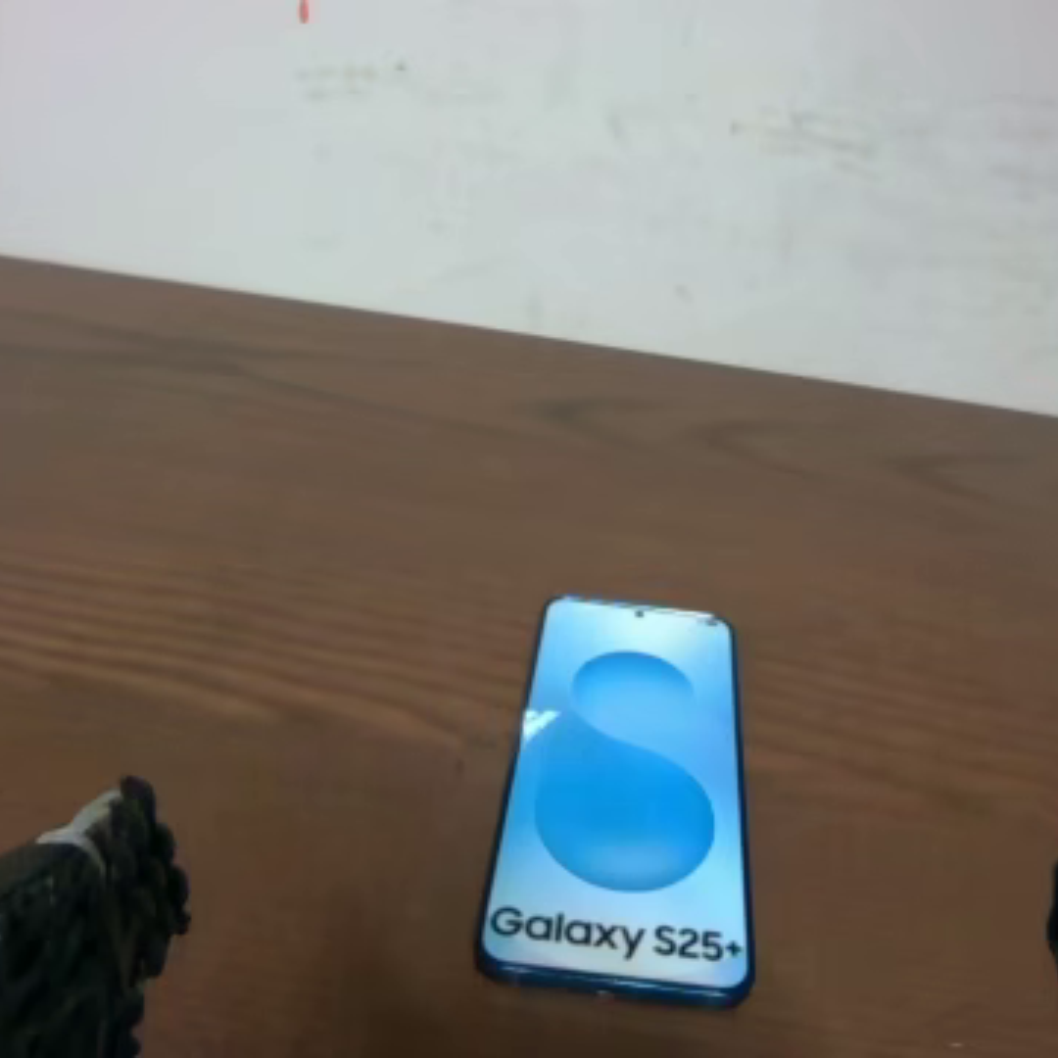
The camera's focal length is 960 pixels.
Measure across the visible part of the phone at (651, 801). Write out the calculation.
Physical size: about 7.5 cm
Opposite edges: (505, 785), (745, 812)
Size in the image = sqrt((745 - 505)^2 + (812 - 785)^2) = 242 px
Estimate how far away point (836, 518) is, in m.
0.471
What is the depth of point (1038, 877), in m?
0.303
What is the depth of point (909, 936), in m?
0.279
